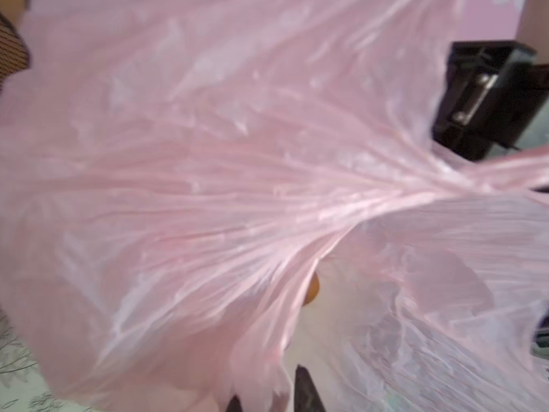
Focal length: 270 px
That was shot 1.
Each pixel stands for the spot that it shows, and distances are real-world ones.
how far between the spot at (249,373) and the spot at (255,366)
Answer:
0.3 centimeters
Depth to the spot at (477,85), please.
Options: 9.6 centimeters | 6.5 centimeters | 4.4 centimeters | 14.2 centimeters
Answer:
14.2 centimeters
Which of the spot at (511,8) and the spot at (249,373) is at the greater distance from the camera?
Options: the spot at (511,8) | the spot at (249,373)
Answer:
the spot at (511,8)
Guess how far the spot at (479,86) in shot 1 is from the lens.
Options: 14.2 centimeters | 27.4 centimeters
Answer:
14.2 centimeters
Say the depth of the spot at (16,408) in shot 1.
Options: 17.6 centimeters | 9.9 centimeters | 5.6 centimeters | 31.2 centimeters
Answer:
17.6 centimeters
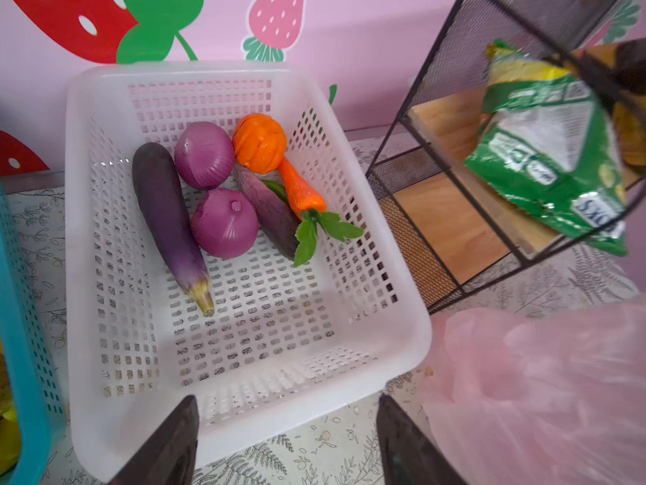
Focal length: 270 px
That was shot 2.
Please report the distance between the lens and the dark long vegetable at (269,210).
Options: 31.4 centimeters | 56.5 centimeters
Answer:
31.4 centimeters
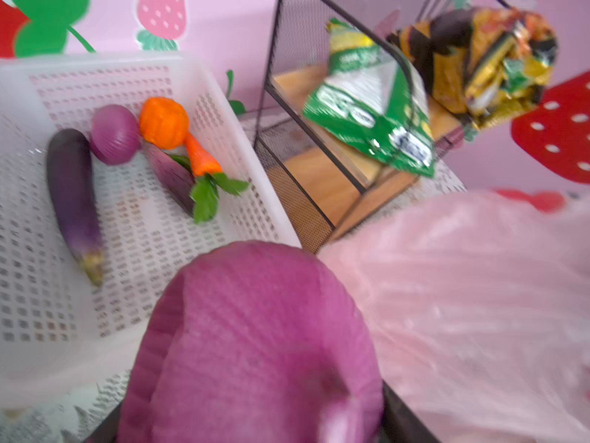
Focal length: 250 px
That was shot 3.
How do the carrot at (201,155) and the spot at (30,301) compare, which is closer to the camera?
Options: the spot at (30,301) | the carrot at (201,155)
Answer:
the spot at (30,301)
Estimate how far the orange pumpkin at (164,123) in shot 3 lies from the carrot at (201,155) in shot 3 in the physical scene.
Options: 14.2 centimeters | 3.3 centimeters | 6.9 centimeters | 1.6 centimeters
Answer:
6.9 centimeters
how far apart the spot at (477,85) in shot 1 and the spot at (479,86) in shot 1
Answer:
0.1 centimeters
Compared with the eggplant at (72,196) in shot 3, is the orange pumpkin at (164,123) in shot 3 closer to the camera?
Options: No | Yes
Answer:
No
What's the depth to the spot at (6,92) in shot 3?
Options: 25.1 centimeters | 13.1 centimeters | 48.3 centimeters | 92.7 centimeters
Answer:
25.1 centimeters
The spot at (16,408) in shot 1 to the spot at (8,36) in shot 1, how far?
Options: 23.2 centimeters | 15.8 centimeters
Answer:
23.2 centimeters
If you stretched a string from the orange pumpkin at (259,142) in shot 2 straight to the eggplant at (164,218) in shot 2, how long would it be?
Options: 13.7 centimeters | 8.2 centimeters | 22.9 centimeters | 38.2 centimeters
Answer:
13.7 centimeters
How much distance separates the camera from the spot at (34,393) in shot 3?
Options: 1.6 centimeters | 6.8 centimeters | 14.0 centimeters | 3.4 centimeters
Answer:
14.0 centimeters
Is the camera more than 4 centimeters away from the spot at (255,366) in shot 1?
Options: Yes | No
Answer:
Yes
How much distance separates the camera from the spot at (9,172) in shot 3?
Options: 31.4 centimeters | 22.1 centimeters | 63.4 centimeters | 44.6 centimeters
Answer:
22.1 centimeters
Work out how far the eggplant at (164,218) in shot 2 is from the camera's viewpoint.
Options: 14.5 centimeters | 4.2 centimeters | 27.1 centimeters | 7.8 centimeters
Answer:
27.1 centimeters
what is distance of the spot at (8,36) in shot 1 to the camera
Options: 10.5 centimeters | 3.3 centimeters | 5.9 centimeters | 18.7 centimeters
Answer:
18.7 centimeters
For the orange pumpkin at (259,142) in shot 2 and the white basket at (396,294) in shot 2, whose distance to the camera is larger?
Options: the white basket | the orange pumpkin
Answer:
the orange pumpkin
